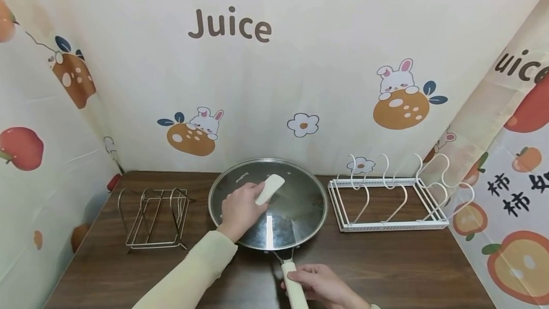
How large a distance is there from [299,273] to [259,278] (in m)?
0.15

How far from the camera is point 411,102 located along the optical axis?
600 millimetres

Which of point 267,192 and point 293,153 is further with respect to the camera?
point 293,153

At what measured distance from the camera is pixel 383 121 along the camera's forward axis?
2.153 ft

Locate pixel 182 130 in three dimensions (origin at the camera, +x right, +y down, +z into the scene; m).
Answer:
(-0.246, -0.072, 0.655)

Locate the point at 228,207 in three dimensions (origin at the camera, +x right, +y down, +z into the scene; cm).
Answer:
(-9.4, 12.0, 49.5)

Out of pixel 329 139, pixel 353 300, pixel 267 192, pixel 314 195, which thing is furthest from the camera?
pixel 314 195

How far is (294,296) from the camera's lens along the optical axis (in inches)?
17.56

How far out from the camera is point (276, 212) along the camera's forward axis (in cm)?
73.7

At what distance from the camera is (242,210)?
469mm

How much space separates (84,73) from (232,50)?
14.75 inches

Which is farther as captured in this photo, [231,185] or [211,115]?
[231,185]

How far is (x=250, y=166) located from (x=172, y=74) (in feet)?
1.12

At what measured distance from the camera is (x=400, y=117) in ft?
2.10

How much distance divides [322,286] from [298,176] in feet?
1.17

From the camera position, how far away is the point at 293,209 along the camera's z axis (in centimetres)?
74.3

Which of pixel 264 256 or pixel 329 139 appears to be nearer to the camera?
pixel 264 256

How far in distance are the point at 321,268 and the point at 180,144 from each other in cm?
51.1

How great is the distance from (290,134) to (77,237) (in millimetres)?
628

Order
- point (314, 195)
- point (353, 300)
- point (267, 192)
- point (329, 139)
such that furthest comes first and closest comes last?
point (314, 195) → point (329, 139) → point (267, 192) → point (353, 300)

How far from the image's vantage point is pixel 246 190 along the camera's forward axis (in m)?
0.50

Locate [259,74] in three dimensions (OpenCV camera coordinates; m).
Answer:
(-0.032, -0.197, 0.541)

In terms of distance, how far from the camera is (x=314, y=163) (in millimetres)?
768
